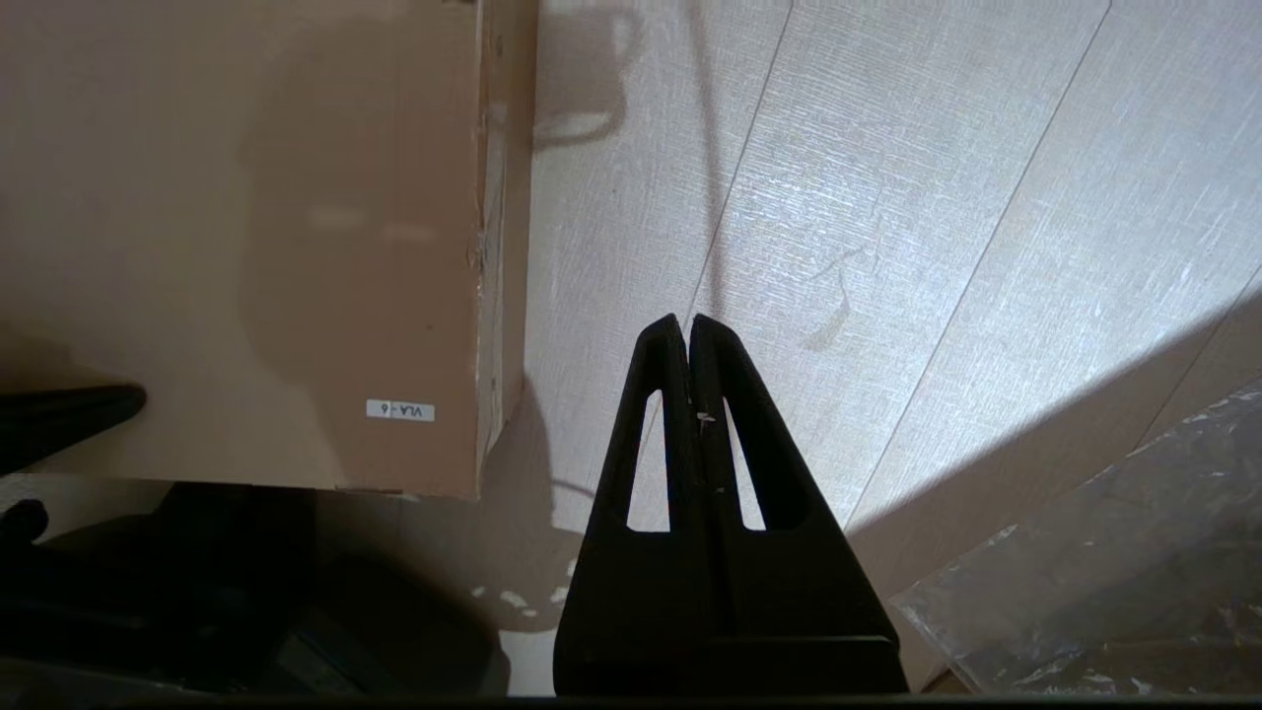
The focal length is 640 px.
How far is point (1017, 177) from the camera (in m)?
0.45
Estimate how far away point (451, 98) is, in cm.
32.3
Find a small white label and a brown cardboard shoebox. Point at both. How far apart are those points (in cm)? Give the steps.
Small white label: at (399, 410), depth ≈ 37.9 cm
Brown cardboard shoebox: at (247, 198), depth ≈ 34.4 cm
Difference across the image ≈ 13.8 cm
Depth difference = 37.9 − 34.4 = 3.5 cm
Straight-line distance = √(difference across the image² + depth difference²) = √(13.8² + 3.5²) = 14.2 cm
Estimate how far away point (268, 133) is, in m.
0.33
